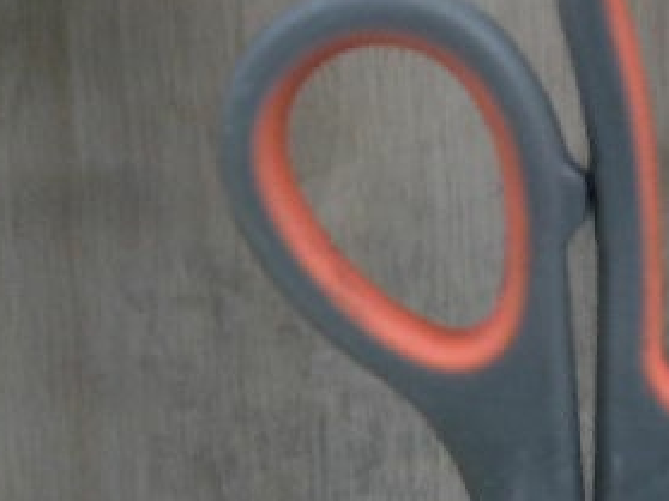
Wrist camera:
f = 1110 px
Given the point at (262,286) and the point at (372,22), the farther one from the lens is the point at (262,286).
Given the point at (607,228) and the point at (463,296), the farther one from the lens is the point at (463,296).
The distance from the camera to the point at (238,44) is 21.0 cm.
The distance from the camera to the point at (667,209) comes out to 20.6 cm.
